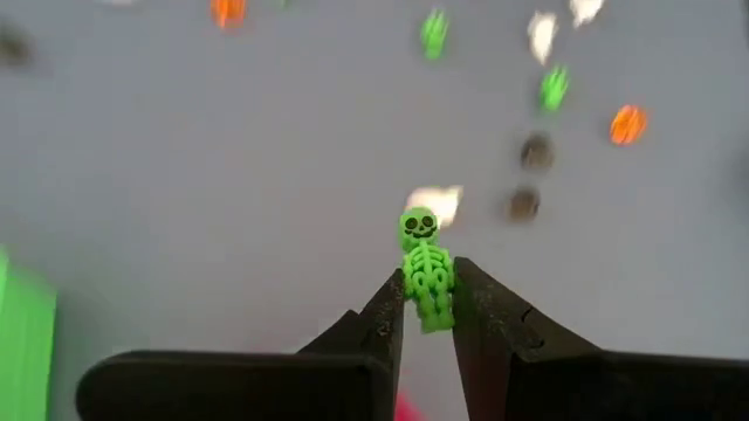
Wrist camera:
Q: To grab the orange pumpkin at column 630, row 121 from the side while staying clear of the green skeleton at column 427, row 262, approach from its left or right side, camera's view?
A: right
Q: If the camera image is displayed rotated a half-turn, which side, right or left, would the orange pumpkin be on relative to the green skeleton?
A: left
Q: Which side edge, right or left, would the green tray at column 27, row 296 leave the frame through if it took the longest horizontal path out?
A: right
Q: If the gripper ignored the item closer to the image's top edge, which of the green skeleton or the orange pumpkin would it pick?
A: the green skeleton
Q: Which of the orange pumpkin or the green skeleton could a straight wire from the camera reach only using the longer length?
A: the orange pumpkin
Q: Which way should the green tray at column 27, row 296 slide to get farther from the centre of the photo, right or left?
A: left
